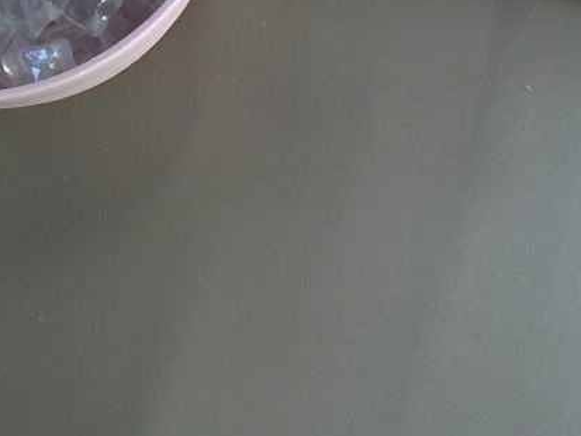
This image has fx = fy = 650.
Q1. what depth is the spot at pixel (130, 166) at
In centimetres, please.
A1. 32.2

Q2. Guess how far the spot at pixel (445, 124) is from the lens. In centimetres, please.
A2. 34.0

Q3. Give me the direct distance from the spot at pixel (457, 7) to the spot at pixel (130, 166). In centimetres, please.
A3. 18.7

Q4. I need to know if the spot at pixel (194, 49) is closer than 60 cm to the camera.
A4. yes

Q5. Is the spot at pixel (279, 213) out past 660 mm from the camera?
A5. no

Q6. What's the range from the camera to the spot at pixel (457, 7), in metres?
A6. 0.346

